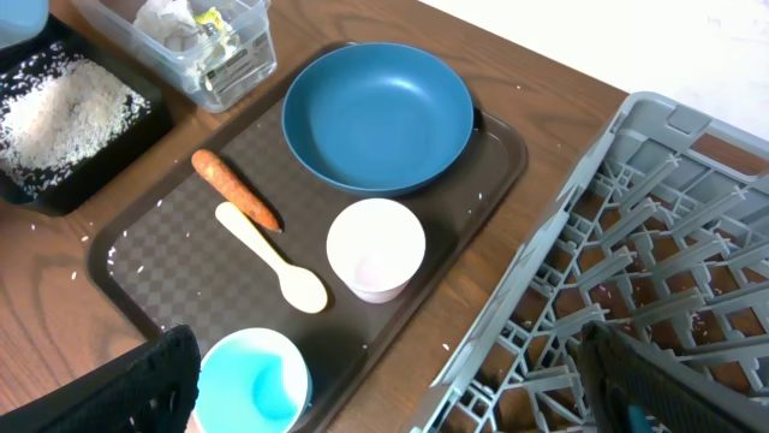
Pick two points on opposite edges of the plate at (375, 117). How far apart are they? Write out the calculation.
True size ≈ 20.1 cm
Edges: (281, 120), (474, 120)
Apparent size = 474 - 281 = 193 px
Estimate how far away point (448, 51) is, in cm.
51.8
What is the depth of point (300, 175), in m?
0.432
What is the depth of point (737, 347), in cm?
30.8
